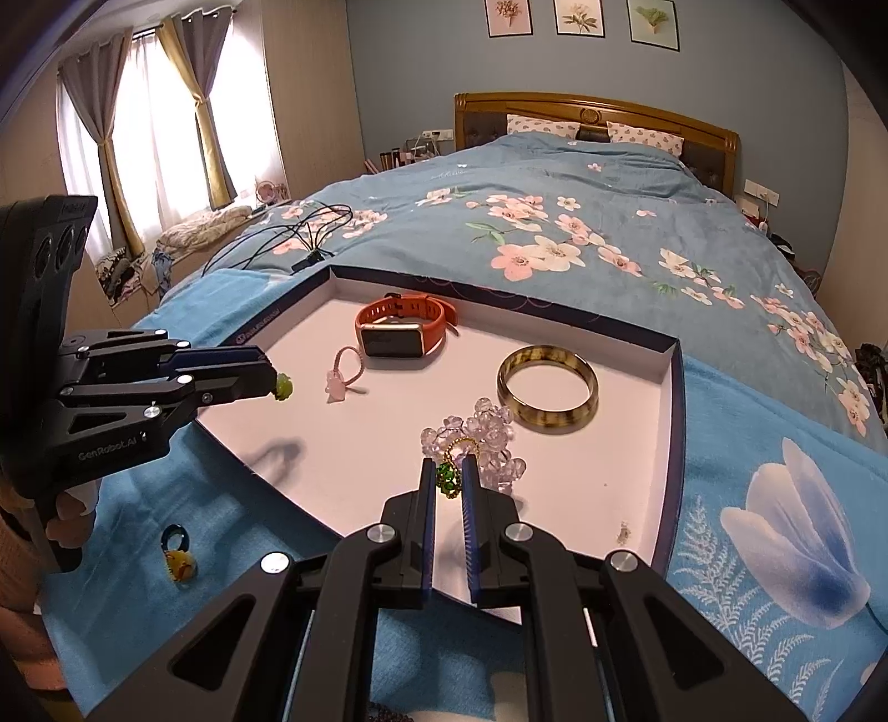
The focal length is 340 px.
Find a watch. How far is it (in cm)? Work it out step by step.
Pixel: (381, 337)
Endpoints: (355, 324), (446, 327)
Size in the image = √((446 − 355)² + (327 − 324)²) = 91 px
Real size ≈ 6.2 cm
Distance = focal length × real size / size in the image = 340 × 6.2 / 91 = 23.2 cm
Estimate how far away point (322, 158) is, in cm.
207.2
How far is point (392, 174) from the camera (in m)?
1.16
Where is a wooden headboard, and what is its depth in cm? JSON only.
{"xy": [473, 126], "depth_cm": 176.7}
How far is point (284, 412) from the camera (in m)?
0.20
